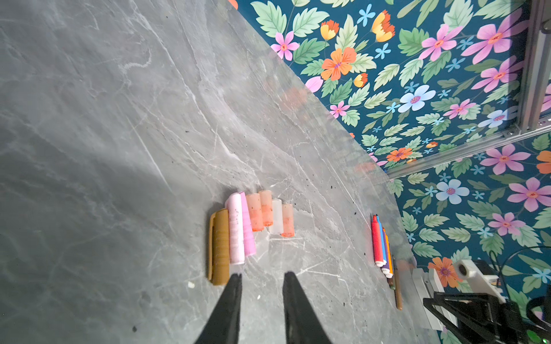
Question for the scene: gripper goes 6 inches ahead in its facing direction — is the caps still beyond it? No
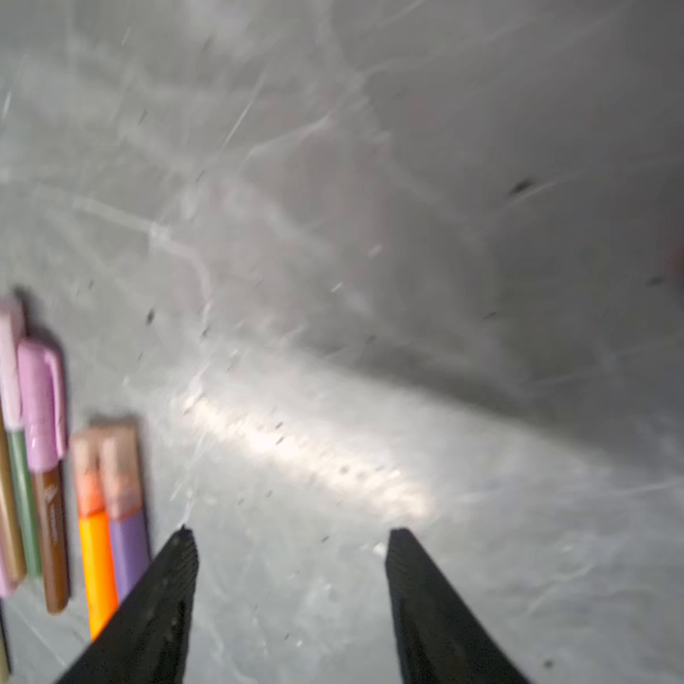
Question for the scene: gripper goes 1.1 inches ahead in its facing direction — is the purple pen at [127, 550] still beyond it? Yes
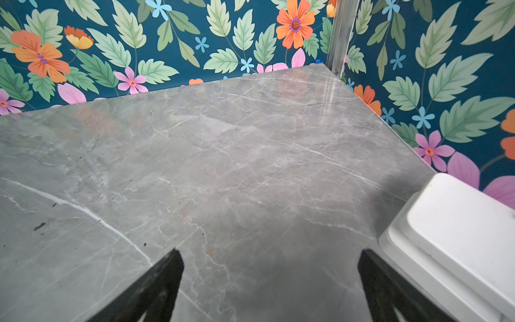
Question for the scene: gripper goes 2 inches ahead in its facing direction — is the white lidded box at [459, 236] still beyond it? No
